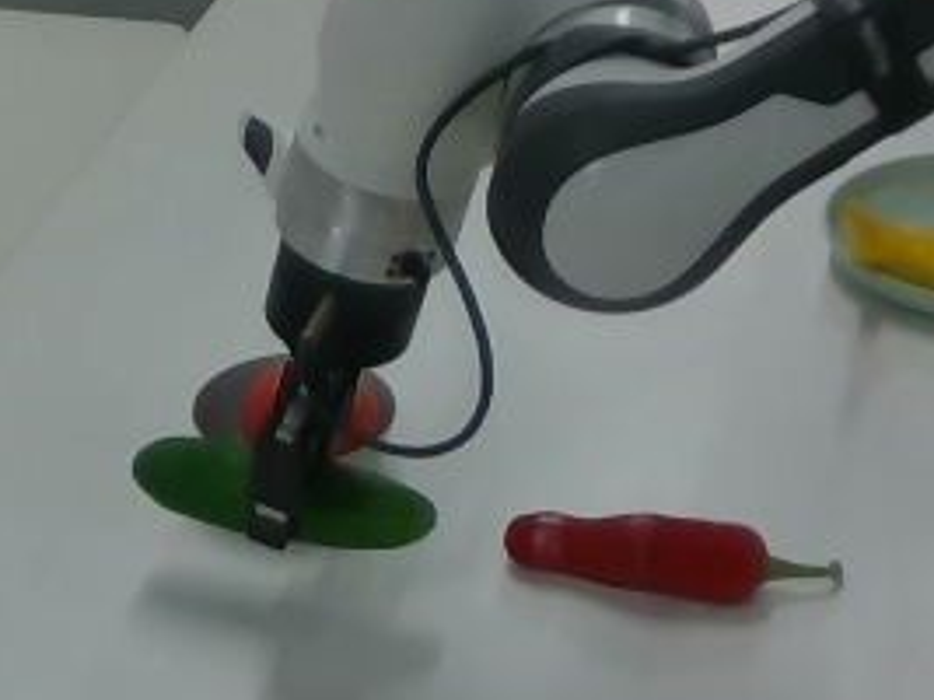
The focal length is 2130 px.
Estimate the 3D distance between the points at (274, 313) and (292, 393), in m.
0.040
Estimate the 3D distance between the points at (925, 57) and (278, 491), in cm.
37.5
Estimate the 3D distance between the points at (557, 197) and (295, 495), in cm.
24.8
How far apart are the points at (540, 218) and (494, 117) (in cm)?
10.6
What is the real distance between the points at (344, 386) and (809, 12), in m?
0.307
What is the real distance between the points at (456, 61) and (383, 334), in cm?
15.1
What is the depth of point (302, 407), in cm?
102.9
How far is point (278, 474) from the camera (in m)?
1.038
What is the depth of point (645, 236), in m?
0.848
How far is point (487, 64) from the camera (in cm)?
91.3
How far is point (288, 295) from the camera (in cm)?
101.4
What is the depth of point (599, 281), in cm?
86.5
